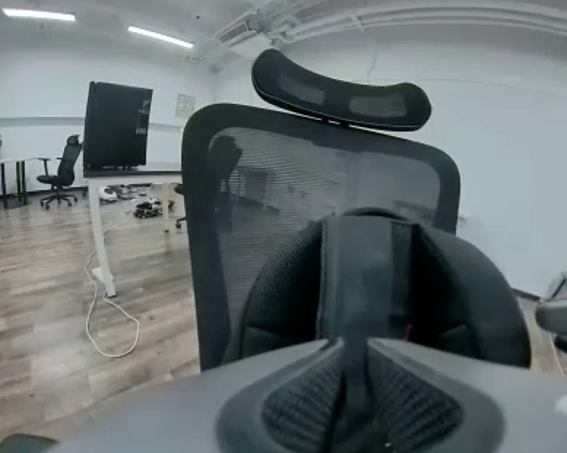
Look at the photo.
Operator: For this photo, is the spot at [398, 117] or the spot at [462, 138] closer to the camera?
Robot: the spot at [398, 117]
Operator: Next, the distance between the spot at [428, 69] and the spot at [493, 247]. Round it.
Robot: roughly 216 cm
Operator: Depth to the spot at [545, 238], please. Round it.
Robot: roughly 113 cm
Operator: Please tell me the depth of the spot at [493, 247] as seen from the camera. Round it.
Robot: roughly 155 cm
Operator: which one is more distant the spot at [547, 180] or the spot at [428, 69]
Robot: the spot at [428, 69]
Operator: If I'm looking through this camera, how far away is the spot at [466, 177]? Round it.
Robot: roughly 169 cm
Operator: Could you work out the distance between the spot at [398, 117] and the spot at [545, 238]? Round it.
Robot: roughly 235 cm
